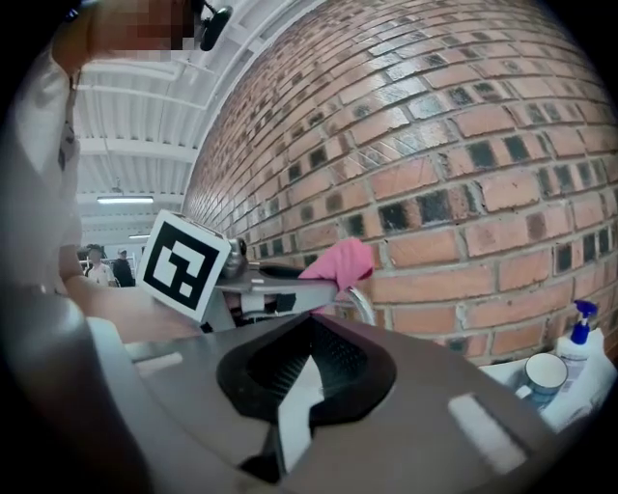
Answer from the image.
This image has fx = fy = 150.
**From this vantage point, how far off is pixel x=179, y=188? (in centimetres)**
247.9 centimetres.

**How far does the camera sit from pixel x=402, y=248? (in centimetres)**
22.1 centimetres.

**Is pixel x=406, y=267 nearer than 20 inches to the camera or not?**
Yes.

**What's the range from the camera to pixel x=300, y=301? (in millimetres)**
137 millimetres.

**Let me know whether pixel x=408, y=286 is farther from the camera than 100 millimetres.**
Yes.

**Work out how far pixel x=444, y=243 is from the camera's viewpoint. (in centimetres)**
17.7 centimetres.

